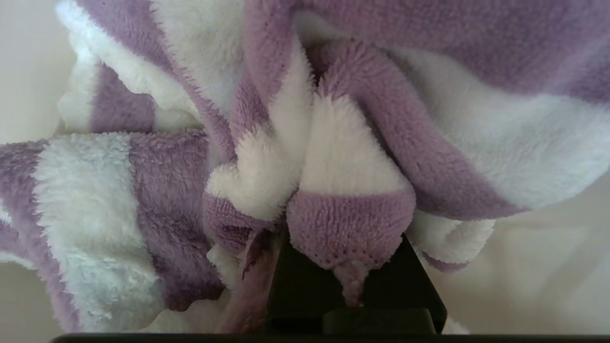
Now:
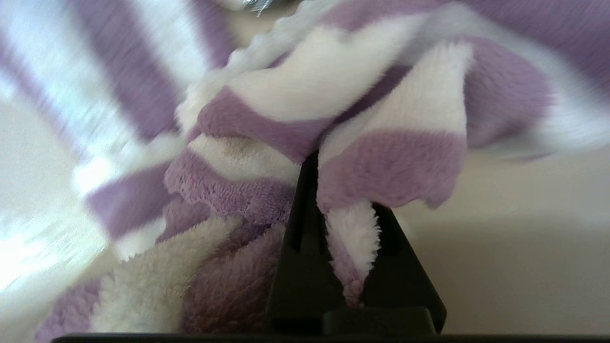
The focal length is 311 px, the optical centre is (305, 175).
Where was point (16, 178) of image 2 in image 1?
out of view
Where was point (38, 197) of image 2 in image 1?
out of view
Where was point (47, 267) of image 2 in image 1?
out of view
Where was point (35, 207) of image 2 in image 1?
out of view
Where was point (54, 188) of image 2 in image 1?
out of view
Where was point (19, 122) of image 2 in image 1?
out of view
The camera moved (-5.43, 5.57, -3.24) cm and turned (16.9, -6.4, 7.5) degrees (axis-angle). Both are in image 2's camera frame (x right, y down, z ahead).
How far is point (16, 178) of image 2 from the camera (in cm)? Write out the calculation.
Same point in image 1: out of view, so can't triangulate
Depth by eye ≈ 17.7 cm
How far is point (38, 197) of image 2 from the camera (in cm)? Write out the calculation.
Same point in image 1: out of view, so can't triangulate
Depth by eye ≈ 18.0 cm
